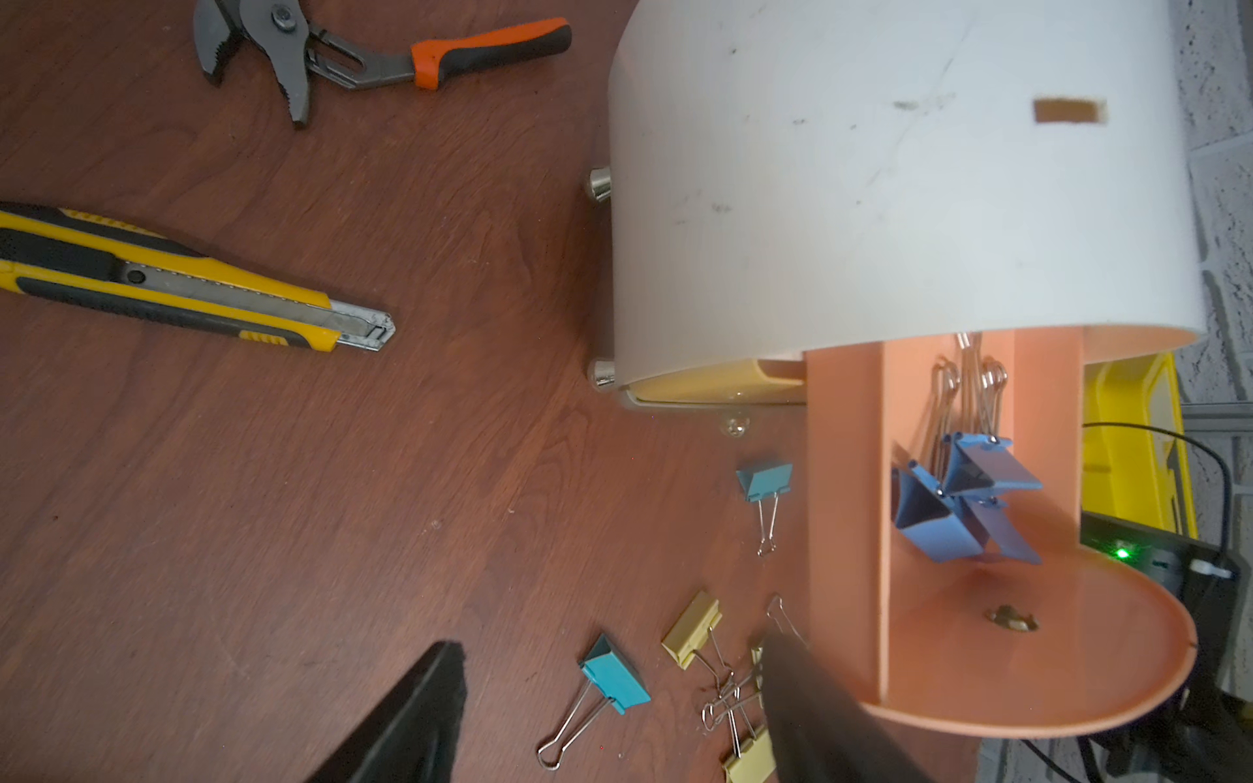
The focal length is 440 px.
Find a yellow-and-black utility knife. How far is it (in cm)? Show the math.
Location: (176, 284)
Endpoints: (184, 326), (200, 253)
Size in pixels = √((200 − 184)² + (326 − 253)²) = 75 px
Physical size ≈ 3.2 cm
Depth = focal length × physical size / size in pixels = 440 × 3.2 / 75 = 18.8 cm
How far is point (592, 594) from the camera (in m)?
0.311
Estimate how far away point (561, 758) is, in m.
0.295
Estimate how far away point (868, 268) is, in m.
0.130
